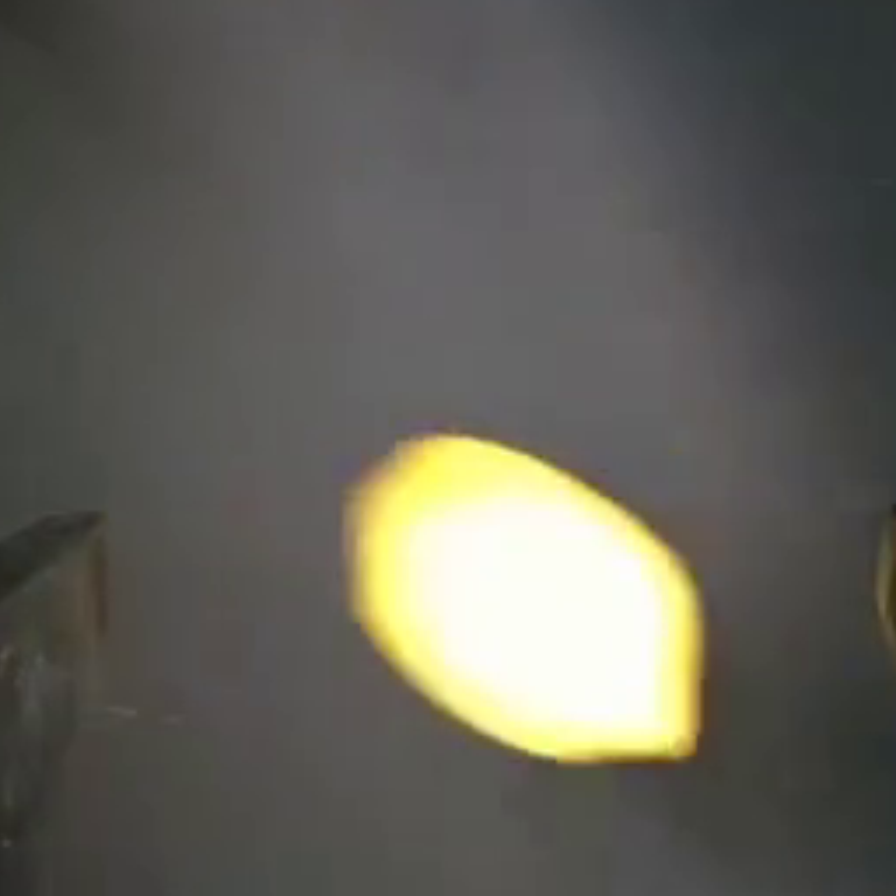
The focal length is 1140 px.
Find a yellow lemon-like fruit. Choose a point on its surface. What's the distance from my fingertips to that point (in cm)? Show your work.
Where the fingertips would meet: at (510, 554), depth ≈ 10.9 cm
Yellow lemon-like fruit: at (523, 596), depth ≈ 20.6 cm
Ahead = object depth − fingertip depth = 20.6 − 10.9 = 9.7 cm
Right of the fingertips ≈ 1.2 cm
Down from the fingertips ≈ 2.4 cm
Total distance = √(ahead² + right² + down²) = √(9.7² + 1.2² + 2.4²) = 10.1 cm
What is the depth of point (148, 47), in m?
0.310
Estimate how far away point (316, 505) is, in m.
0.267
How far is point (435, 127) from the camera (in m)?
0.279
